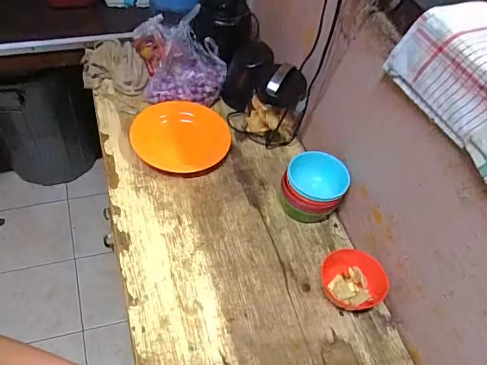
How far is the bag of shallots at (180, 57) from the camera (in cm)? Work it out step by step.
Endpoints: (196, 8), (196, 102)
Real span ≈ 21.6 cm
Span in pixels = 102 - 8 = 94 px
Focal length ≈ 400 px
Distance = focal length * real span / span in pixels = 400 * 21.6 / 94 = 91.9 cm
